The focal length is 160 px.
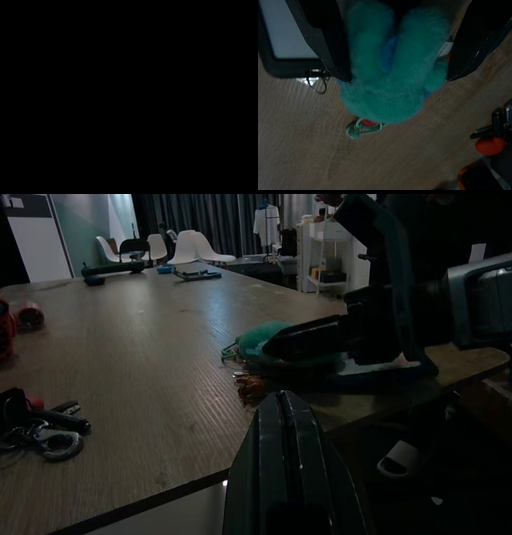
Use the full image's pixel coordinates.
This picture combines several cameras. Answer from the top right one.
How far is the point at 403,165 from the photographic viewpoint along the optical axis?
286mm

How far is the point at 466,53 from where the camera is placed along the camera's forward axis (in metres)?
0.080

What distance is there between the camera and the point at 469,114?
0.235 m

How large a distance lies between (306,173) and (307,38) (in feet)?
0.737

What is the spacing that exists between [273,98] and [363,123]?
0.090 metres

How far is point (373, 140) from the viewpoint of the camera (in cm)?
21.6

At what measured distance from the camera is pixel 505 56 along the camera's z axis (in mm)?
175

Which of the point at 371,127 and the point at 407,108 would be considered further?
the point at 371,127

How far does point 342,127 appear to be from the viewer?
184mm

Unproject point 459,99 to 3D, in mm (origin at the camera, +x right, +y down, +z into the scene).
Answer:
(97, 3, 206)

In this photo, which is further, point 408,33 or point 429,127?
point 429,127

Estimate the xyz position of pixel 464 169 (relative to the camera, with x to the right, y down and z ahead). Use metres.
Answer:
(0.179, 0.161, 0.351)

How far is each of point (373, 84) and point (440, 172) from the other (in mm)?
331

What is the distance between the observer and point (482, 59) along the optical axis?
0.076m

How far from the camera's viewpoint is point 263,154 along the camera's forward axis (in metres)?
0.184

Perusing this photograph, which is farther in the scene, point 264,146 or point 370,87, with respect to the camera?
point 264,146

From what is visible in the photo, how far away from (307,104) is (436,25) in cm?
13.3
